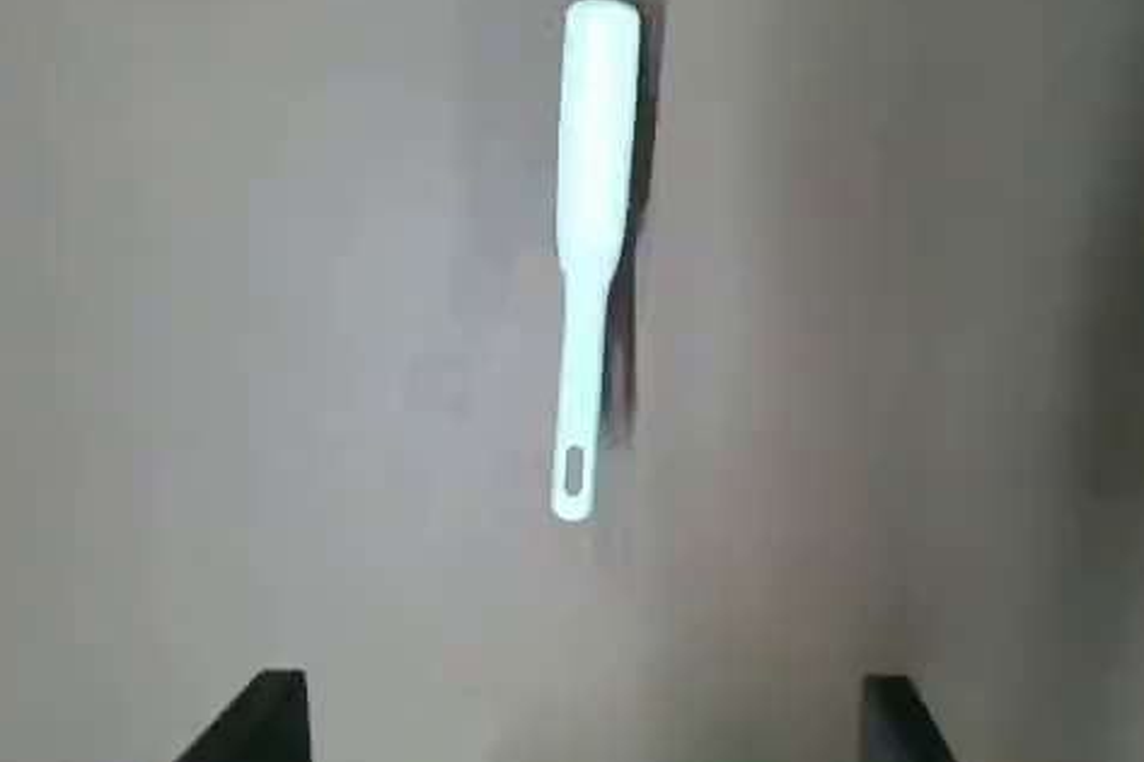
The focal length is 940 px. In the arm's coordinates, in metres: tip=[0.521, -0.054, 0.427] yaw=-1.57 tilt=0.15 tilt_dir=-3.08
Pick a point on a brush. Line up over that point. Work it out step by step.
Brush: at (586, 252)
Spot straight below the gripper: (632, 278)
Gap right in the picture ≈ -0.024 m
Gap up in the picture ≈ 0.022 m
Picture right, in the arm's axes = (cos(yaw), sin(yaw)) = (cos(-1.57), sin(-1.57)) = (0.001, -1.000)
Picture up, in the arm's axes = (-sin(yaw), cos(yaw)) = (1.000, 0.001)
Move = gap right × picture right + gap up × picture up = -0.024 × (0.001, -1.000) + 0.022 × (1.000, 0.001) = (0.022, 0.024) m
New position = tip + move = (0.521, -0.054) + (0.022, 0.024) = (0.543, -0.030) m
Length of the move = √(0.022² + 0.024²) = 0.033 m
Lined up before moving (within 0.02 m)? 0.033 ≥ 0.02, so no
